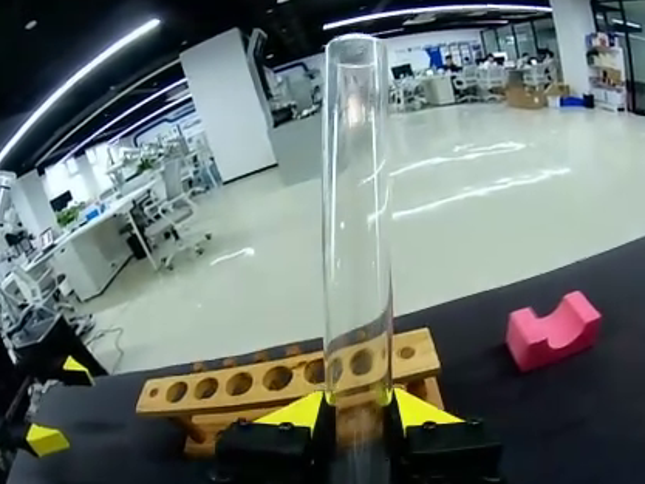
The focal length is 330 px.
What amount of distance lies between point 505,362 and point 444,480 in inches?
9.12

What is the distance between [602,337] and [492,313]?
0.398ft

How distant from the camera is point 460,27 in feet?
17.254

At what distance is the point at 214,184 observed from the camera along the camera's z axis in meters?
5.151

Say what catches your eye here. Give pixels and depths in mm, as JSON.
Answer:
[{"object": "pink block", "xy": [554, 333], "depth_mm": 219}, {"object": "test tube", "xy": [359, 271], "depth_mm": 88}]

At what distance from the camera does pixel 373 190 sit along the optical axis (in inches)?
3.56

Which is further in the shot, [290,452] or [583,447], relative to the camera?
[583,447]

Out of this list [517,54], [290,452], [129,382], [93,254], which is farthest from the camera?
[517,54]

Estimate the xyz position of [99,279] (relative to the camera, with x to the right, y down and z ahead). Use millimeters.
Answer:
(-2548, 337, 3066)

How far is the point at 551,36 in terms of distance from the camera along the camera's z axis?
4079 millimetres

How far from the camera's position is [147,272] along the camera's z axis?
3.007m

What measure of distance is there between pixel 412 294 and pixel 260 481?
162.2 centimetres

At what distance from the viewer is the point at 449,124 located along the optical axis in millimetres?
4435

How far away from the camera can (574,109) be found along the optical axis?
4.056 meters

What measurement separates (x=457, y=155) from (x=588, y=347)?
3.412 m

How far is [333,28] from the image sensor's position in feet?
17.481

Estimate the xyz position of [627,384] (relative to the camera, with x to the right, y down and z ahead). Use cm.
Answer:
(25.1, 11.4, 16.2)

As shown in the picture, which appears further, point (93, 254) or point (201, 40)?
point (201, 40)
